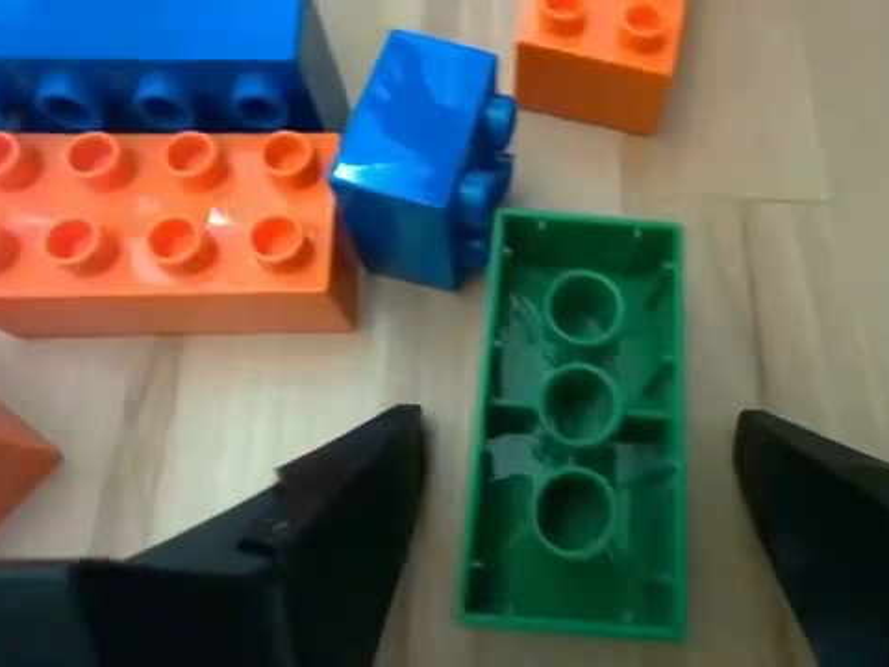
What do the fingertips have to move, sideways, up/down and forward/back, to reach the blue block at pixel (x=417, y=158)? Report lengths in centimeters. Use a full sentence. The hand-frame displacement from the fingertips to the blue block at pixel (x=417, y=158) is 2.7 centimetres left, 5.0 centimetres up and 0.4 centimetres back.
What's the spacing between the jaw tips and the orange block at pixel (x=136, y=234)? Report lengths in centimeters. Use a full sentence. From the fingertips, the distance to the orange block at pixel (x=136, y=234) comes to 8.2 centimetres.
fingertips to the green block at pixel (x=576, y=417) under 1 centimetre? nope
